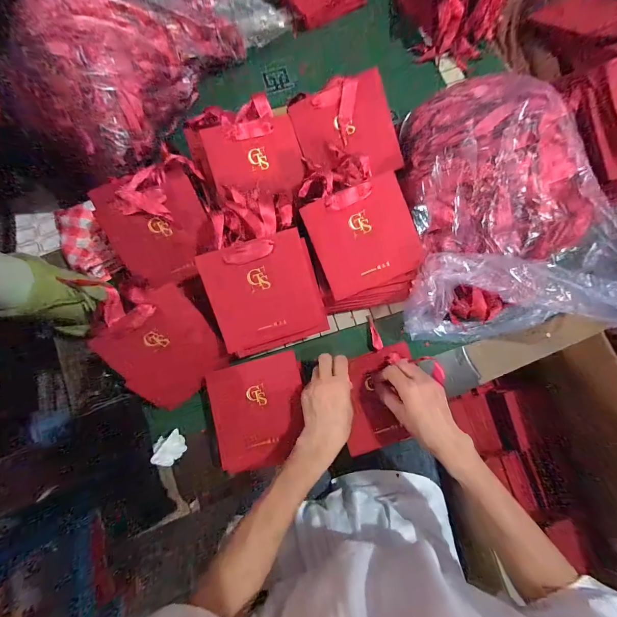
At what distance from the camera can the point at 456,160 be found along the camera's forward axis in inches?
15.86

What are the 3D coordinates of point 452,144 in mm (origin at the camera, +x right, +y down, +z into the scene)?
(199, -227, 407)

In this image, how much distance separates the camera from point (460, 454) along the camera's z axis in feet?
1.21

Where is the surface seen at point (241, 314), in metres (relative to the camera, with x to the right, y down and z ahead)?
(-0.091, 0.008, 0.399)

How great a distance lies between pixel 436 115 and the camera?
1.465 feet

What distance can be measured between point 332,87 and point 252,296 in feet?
1.04

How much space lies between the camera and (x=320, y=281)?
1.411 ft

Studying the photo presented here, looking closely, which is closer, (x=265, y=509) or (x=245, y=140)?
(x=265, y=509)

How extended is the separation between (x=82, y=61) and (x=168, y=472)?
0.62 meters

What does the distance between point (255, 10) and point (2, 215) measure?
1.814 feet

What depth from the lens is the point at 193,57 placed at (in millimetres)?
546

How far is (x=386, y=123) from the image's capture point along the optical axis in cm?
43.5

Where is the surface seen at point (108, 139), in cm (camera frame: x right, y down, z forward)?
(-29.9, -25.2, 44.2)

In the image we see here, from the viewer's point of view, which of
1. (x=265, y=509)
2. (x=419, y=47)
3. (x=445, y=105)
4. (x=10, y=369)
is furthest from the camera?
(x=419, y=47)

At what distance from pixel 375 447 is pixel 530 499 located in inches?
20.64

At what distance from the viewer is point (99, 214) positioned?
1.370ft

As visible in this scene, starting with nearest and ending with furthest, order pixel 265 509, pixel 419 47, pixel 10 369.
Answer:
1. pixel 265 509
2. pixel 10 369
3. pixel 419 47

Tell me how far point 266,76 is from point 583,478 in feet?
3.61

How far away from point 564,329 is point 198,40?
2.607 ft

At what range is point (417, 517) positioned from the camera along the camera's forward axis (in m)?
0.48

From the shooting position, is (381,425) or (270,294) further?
(381,425)

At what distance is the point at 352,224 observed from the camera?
409 millimetres
